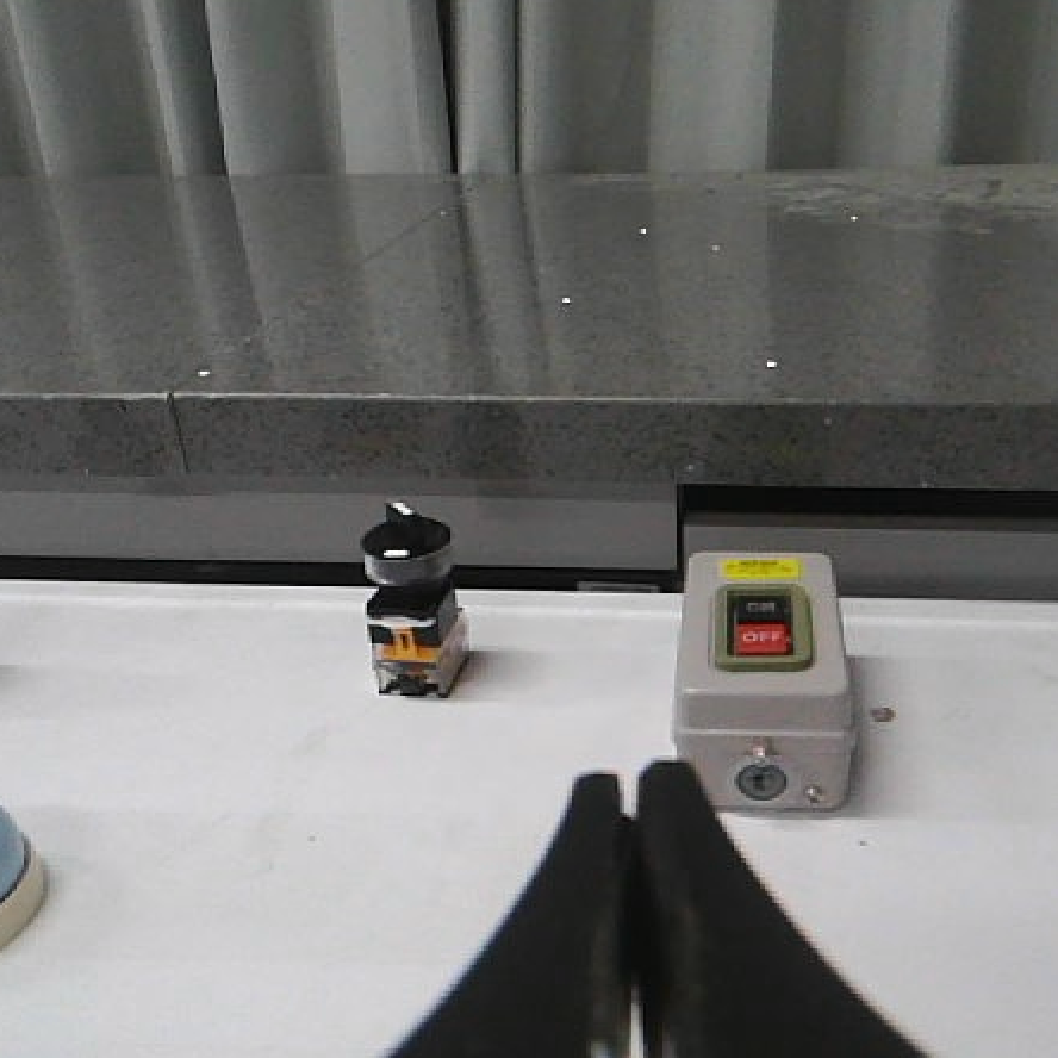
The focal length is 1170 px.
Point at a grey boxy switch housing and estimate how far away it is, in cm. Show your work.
Location: (766, 730)
Edge pixels: (677, 681), (849, 681)
Apparent size = 849 - 677 = 172 px
Actual size ≈ 5.5 cm
Depth = focal length × actual size / apparent size = 1170 × 5.5 / 172 = 37.4 cm
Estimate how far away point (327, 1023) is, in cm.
32.6
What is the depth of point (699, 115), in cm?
106.8
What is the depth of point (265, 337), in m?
0.60
